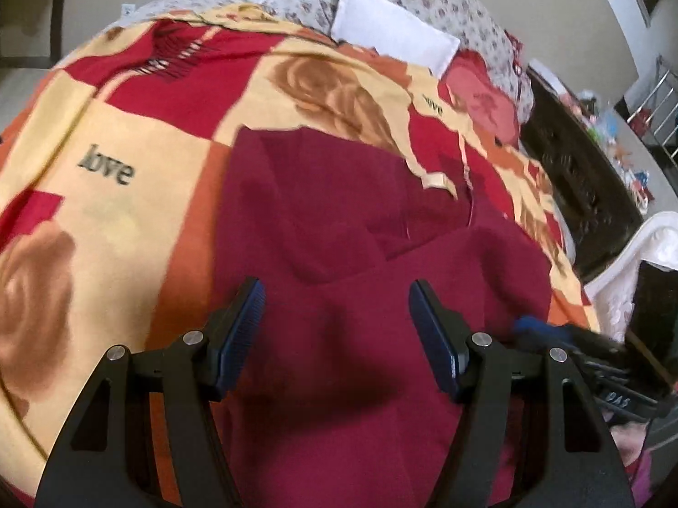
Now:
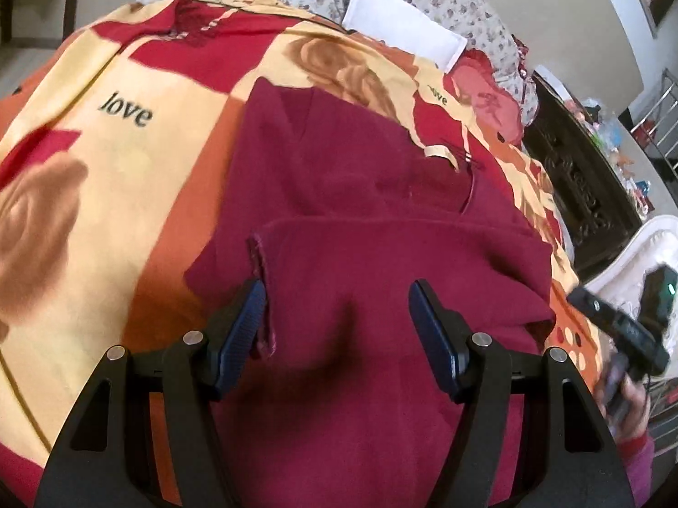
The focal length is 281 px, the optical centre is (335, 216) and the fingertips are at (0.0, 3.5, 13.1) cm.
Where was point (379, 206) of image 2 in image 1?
[376, 257]
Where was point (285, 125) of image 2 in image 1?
[272, 181]
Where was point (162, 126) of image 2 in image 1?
[145, 184]
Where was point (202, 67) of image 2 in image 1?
[183, 105]
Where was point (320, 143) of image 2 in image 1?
[310, 191]
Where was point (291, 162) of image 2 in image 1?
[279, 222]
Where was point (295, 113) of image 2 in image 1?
[283, 159]
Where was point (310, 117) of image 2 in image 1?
[298, 163]
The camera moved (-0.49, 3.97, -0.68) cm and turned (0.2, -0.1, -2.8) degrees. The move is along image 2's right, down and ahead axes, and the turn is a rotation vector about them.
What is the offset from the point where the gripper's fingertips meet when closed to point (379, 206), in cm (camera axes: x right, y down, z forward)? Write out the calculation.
Same point in image 1: (376, 257)
Lens distortion: small
Corrected for the turn = (376, 257) rotated by (-0.2, 0.1, 2.8) degrees = (374, 260)
Parallax in y = 260 - 206 = 54 px
Pixels from centre = 260 - 216 = 44 px
Depth = (focal length · move down - pixels from centre · move ahead) / parallax = (281 · 3.97 - 44 · (-0.68)) / 54 = (1115.57 - (-29.92)) / 54 = 1145.49 / 54 = 21.2 cm
Right of the camera = (x - centre x) · depth / focal length = (379 - 335) · 21.2 / 281 = 3.3 cm
Down from the camera = (y - centre y) · depth / focal length = (206 - 216) · 21.2 / 281 = -0.8 cm
Offset = (right, down, depth) - fingertips = (3.3, -0.8, 21.2) - (0.0, 3.5, 13.1) = (3.3, -4.3, 8.1) cm
Between the fingers? no
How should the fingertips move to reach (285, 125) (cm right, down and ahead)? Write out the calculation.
Same point in image 1: (272, 181)
Lens distortion: too large to triangulate
Depth by eye ≈ 18.5 cm
Right of the camera ≈ -3.5 cm
Down from the camera ≈ -6.3 cm
Offset = (right, down, depth) - fingertips = (-3.5, -6.3, 18.5) - (0.0, 3.5, 13.1) = (-3.5, -9.8, 5.4) cm
Between the fingers? no
